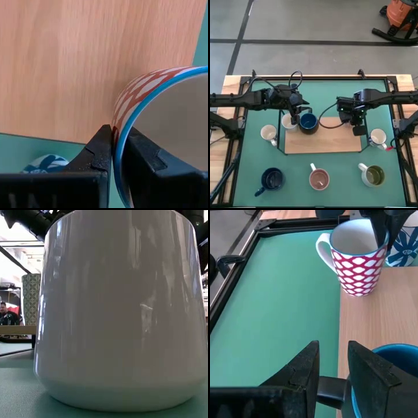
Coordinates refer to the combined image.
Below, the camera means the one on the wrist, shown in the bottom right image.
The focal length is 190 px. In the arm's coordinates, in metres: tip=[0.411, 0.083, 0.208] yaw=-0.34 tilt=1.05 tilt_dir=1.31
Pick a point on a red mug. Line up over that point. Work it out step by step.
Red mug: at (361, 267)
Where the gripper would land: (339, 387)
Gap right in the image ≈ 0.045 m
Gap up in the image ≈ 0.170 m
Image right, in the arm's axes = (cos(yaw), sin(yaw)) = (cos(-0.34), sin(-0.34)) = (0.943, -0.333)
Image up, in the arm's axes = (-sin(yaw), cos(yaw)) = (0.333, 0.943)
Move = gap right · image right + gap up · image up = 0.045 · (0.943, -0.333) + 0.170 · (0.333, 0.943) = (0.099, 0.145) m
Target = tip + move = (0.411, 0.083) + (0.099, 0.145) = (0.510, 0.228) m
Length of the move = √(0.099² + 0.145²) = 0.176 m
Lined up before moving (within 0.02 m)? 0.176 ≥ 0.02, so no
